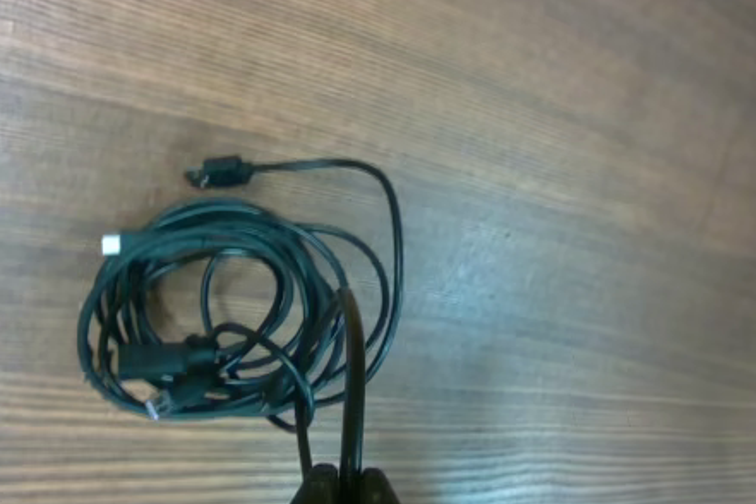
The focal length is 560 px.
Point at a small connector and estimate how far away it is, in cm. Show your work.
Location: (227, 170)
Edges: (186, 172), (252, 172)
Apparent span = 252 - 186 = 66 px
Actual span ~ 3.0 cm
Depth = focal length * actual span / apparent span = 560 * 3.0 / 66 = 25.5 cm
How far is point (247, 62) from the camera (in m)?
0.25
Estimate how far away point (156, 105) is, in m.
0.24
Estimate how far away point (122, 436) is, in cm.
26.6
